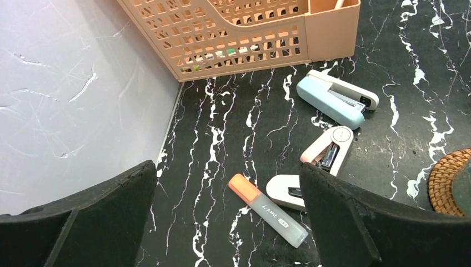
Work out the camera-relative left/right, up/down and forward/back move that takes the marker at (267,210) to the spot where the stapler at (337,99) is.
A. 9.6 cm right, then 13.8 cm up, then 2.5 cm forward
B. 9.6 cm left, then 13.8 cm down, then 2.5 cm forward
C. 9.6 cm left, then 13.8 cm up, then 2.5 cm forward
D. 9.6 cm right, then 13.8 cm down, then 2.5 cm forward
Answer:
A.
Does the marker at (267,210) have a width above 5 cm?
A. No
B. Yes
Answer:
A.
